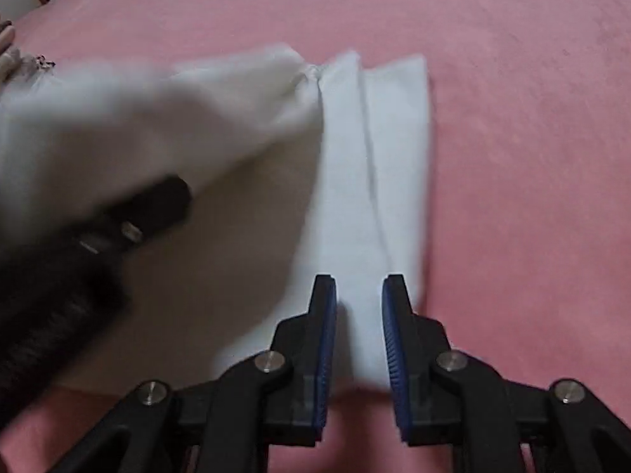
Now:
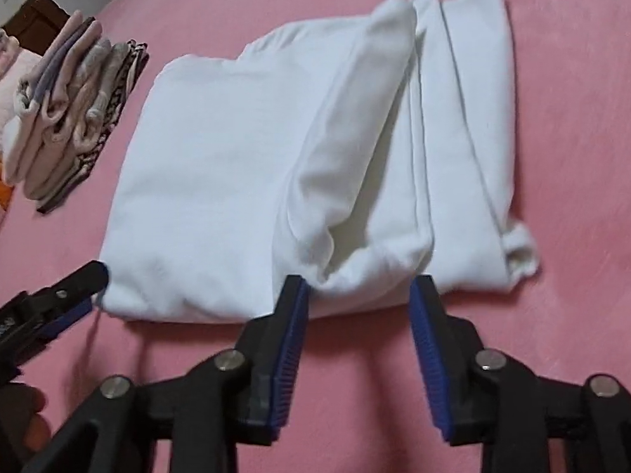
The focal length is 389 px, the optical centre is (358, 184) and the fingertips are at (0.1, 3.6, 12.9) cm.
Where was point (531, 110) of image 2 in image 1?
[447, 197]
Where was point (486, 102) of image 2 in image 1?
[399, 184]
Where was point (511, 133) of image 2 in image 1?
[424, 220]
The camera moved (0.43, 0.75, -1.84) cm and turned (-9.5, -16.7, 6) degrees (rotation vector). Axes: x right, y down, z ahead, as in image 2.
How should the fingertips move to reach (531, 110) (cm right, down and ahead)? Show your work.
Same point in image 1: (447, 197)
Lens distortion: too large to triangulate
Depth by eye ≈ 16.8 cm
Right of the camera ≈ 8.1 cm
Down from the camera ≈ -3.5 cm
Offset = (right, down, depth) − fingertips = (8.1, -3.5, 16.8) − (0.1, 3.6, 12.9) = (8.0, -7.1, 3.9) cm
Between the fingers? no
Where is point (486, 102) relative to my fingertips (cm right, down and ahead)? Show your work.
Same point in image 1: (399, 184)
Lens distortion: too large to triangulate
Depth by eye ≈ 16.9 cm
Right of the camera ≈ 5.8 cm
Down from the camera ≈ -3.7 cm
Offset = (right, down, depth) − fingertips = (5.8, -3.7, 16.9) − (0.1, 3.6, 12.9) = (5.7, -7.3, 4.0) cm
Between the fingers? no
